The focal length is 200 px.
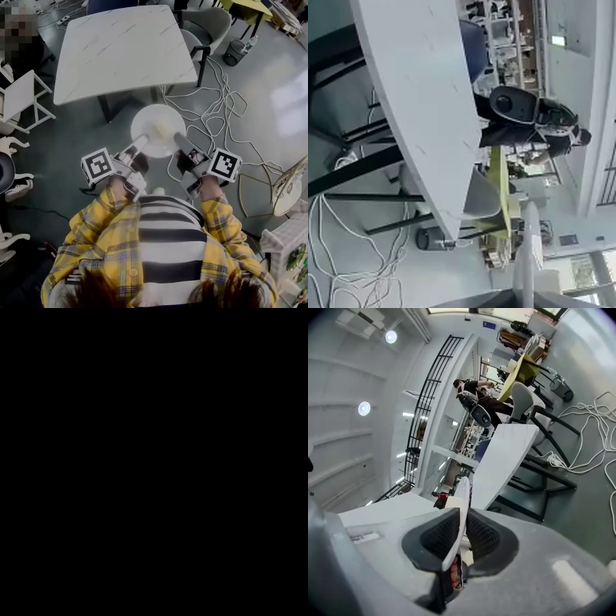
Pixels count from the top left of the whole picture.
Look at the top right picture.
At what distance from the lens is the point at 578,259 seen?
355.0 cm

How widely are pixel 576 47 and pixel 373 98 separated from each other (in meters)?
3.688

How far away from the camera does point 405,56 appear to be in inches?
15.24

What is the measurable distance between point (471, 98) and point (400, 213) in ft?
3.213

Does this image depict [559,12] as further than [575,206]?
No

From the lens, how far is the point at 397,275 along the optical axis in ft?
4.021

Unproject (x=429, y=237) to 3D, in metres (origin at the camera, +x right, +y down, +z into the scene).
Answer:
(-0.303, 0.697, 1.674)

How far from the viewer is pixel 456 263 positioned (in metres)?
2.207

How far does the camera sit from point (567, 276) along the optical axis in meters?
3.368

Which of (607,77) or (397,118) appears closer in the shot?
(397,118)

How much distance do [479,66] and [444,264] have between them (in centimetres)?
181.6

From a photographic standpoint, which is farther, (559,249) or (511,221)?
(559,249)

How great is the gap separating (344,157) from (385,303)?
0.862 metres

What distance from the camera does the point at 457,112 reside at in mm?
691

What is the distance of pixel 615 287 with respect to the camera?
2.730 meters

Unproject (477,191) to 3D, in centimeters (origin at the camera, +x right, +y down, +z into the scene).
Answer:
(8.2, 21.4, 114.1)

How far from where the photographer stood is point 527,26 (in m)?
3.250

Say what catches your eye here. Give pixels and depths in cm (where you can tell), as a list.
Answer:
- plate (526, 271)
- table (410, 60): 40.6 cm
